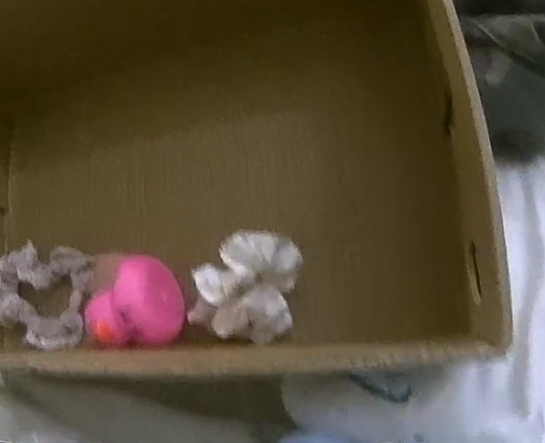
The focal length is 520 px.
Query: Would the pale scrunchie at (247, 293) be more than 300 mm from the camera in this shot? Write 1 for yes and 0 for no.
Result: 0
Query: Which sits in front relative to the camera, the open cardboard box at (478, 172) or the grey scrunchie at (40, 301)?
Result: Going with the open cardboard box.
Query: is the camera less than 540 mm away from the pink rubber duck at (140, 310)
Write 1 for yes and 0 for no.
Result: 1
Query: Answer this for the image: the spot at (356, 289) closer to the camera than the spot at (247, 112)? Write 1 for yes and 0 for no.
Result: 1
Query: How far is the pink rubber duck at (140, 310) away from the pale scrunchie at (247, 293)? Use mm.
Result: It's about 49 mm.
